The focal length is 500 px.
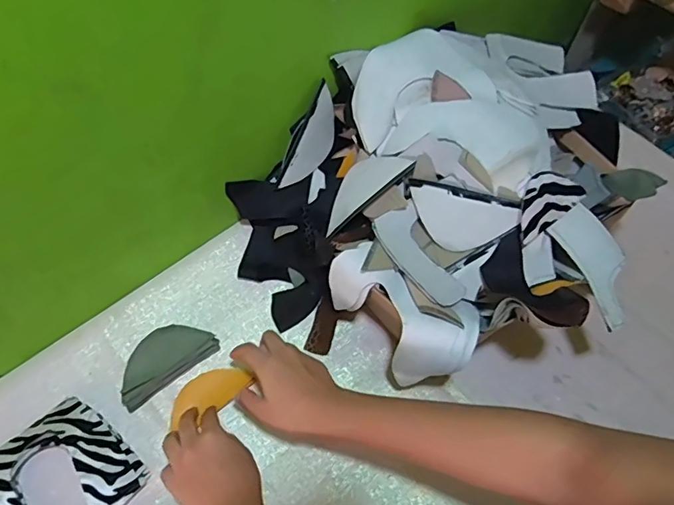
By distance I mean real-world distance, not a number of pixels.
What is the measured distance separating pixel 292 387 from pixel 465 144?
0.329 m

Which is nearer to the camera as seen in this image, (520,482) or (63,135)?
(520,482)

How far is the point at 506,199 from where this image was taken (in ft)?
1.760

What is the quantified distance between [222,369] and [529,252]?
371mm

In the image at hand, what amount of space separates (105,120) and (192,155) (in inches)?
4.39

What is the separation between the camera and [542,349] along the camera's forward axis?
0.616 meters

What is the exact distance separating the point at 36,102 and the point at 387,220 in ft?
1.134

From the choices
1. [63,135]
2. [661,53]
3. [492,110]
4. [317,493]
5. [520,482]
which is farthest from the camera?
[661,53]

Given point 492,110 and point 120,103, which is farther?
point 492,110

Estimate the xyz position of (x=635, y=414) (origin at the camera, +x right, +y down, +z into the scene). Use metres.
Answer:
(0.346, 0.187, 0.581)

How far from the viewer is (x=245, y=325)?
0.613m

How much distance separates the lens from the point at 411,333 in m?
0.507

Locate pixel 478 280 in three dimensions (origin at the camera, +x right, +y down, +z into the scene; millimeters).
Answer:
(153, 30, 542)

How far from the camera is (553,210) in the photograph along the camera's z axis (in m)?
0.535

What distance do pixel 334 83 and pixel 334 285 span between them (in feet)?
0.817

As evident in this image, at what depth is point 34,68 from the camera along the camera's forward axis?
0.375 metres

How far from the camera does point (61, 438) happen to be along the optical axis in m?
0.518

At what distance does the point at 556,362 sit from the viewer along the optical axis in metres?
0.610

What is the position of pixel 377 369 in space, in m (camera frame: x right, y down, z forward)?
(0.048, 0.139, 0.596)

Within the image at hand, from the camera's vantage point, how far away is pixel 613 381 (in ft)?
1.976

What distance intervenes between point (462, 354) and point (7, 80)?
45.0 centimetres

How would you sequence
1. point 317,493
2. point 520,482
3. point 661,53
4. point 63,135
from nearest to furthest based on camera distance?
point 520,482, point 63,135, point 317,493, point 661,53
